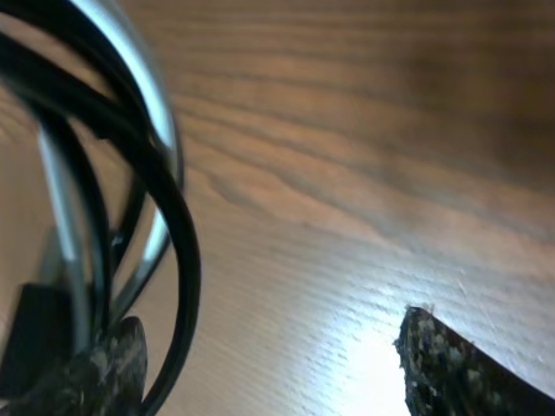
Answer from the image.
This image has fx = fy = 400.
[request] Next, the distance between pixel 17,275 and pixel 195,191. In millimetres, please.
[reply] About 243 mm.
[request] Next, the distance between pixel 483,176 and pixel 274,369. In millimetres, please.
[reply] About 130 mm.
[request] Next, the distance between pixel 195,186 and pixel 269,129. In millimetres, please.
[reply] About 57 mm.
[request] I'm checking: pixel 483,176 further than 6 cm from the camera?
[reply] yes
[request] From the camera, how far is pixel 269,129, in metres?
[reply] Roughly 0.191 m from the viewpoint.
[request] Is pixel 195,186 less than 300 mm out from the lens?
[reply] yes
